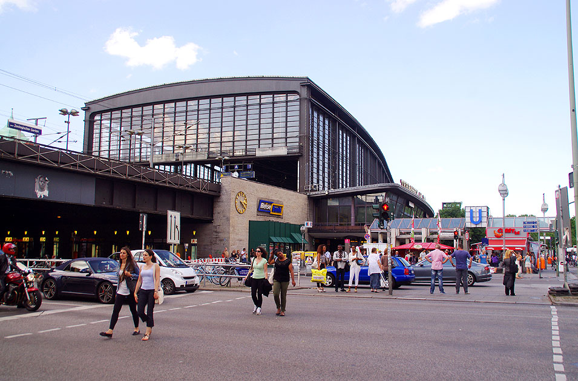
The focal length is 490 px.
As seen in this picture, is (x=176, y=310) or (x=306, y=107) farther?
(x=306, y=107)

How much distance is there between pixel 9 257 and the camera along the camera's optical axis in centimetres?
1591

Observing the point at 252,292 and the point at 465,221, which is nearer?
the point at 252,292

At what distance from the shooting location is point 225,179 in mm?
44156

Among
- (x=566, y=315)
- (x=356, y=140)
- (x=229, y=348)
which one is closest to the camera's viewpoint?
(x=229, y=348)

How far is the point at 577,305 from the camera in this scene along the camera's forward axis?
14.2 m

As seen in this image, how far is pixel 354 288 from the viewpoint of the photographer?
66.5ft

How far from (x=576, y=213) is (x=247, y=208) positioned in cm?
3334

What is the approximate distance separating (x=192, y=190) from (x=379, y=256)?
22.9m

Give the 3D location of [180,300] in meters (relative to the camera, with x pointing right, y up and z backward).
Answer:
(-3.66, -3.71, -16.45)

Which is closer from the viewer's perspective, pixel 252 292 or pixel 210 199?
pixel 252 292

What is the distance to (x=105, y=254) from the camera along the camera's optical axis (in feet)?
155

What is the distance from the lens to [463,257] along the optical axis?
17.8 m

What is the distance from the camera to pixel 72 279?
628 inches

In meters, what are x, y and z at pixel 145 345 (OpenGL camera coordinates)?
(-2.48, -2.67, -8.46)

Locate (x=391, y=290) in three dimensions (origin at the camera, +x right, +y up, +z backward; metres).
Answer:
(3.81, -3.71, -18.12)

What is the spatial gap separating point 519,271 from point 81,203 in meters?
29.6

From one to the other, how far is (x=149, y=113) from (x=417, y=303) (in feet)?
193

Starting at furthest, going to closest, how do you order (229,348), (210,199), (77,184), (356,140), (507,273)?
(356,140) → (210,199) → (77,184) → (507,273) → (229,348)

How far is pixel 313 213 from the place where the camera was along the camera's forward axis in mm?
60812

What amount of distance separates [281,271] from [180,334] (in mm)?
3670

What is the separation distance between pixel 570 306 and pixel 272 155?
157 ft

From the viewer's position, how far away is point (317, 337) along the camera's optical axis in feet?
30.2
